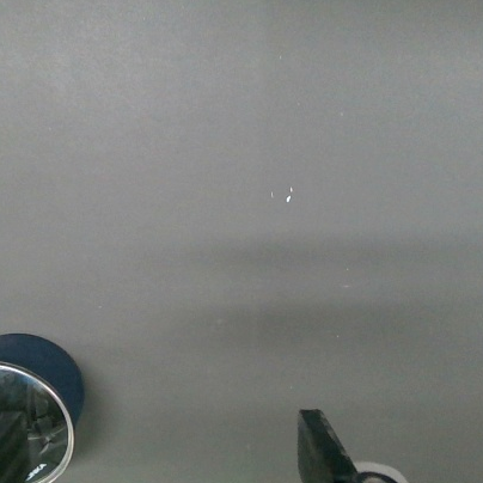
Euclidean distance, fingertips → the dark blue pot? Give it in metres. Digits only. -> 0.413
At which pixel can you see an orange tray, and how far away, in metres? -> not in the image
